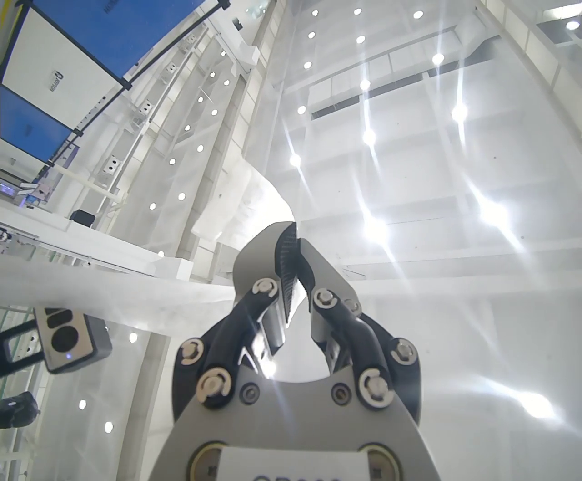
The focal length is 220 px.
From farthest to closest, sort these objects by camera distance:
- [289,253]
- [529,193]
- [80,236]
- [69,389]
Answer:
[69,389], [80,236], [529,193], [289,253]

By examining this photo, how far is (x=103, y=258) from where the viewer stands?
189.40 inches

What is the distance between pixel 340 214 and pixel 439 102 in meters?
3.50

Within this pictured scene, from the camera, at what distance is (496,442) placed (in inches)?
108.38

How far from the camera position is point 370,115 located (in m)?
5.51

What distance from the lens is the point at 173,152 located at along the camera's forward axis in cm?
705.0

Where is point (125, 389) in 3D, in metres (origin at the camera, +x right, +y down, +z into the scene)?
(-4.347, 3.772, 5.173)

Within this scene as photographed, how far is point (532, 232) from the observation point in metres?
3.46

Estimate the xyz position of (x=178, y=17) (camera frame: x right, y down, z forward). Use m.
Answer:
(-1.002, -1.888, 1.679)

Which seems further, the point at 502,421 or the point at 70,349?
the point at 502,421

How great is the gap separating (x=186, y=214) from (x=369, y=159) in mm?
5203

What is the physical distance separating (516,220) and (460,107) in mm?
2832

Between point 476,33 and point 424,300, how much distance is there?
6765 millimetres

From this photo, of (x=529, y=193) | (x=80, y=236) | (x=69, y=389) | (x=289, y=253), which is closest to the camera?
(x=289, y=253)

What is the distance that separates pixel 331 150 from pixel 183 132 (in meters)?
5.06

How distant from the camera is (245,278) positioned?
0.331ft

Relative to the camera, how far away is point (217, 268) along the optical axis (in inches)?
263.70

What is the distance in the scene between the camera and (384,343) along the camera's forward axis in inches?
2.94

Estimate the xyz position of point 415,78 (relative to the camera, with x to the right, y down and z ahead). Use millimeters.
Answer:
(3078, -4219, 5384)

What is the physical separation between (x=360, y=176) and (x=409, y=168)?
106.6cm

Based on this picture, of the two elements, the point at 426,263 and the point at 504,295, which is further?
the point at 426,263

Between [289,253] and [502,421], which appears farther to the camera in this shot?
[502,421]

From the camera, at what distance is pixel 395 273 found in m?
4.42
